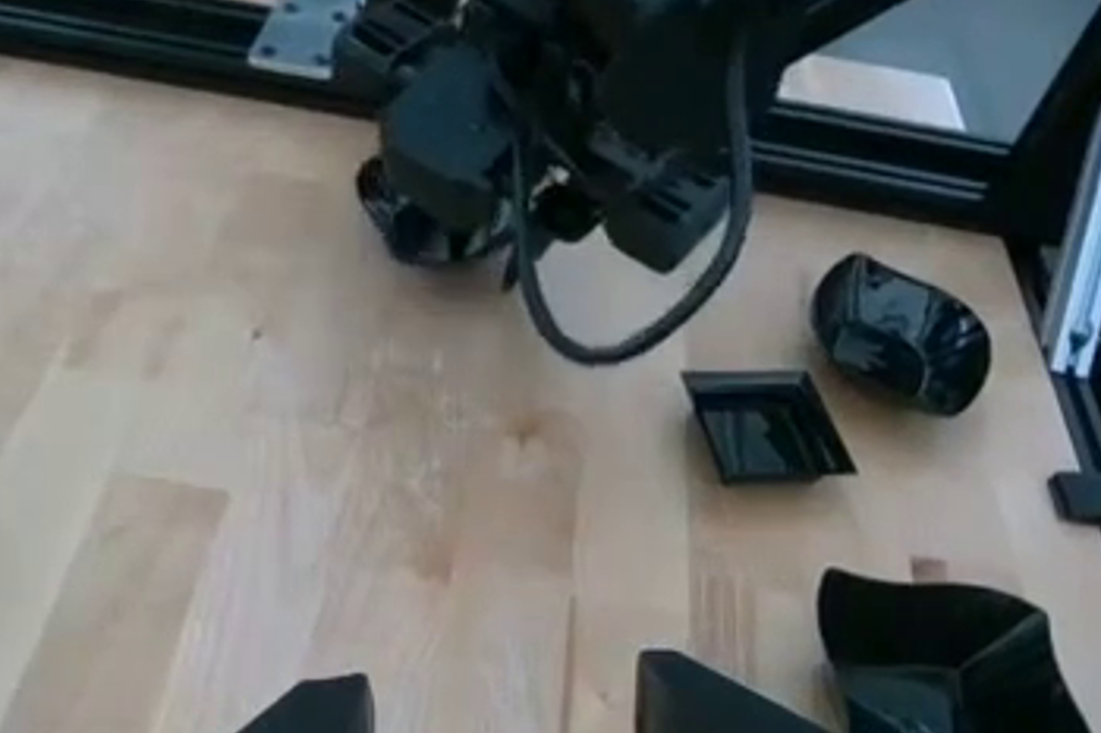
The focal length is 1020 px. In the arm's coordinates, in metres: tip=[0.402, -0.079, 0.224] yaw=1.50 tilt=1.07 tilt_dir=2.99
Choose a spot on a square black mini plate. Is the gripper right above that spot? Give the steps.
Square black mini plate: pixel (759, 410)
Spot straight below the gripper: below the image
Gap right in the image ≈ 0.174 m
Gap up in the image ≈ 0.270 m
Image right, in the arm's axes = (cos(yaw), sin(yaw)) = (cos(1.50), sin(1.50)) = (0.071, 0.997)
Image up, in the arm's axes = (-sin(yaw), cos(yaw)) = (-0.997, 0.071)
Move = gap right × image right + gap up × image up = 0.174 × (0.071, 0.997) + 0.270 × (-0.997, 0.071) = (-0.257, 0.193) m
Goal = tip + move = (0.402, -0.079) + (-0.257, 0.193) = (0.145, 0.114) m
Length of the move = √((-0.257)² + 0.193²) = 0.321 m
Lined up (within 0.02 m)? 0.321 ≥ 0.02, so no
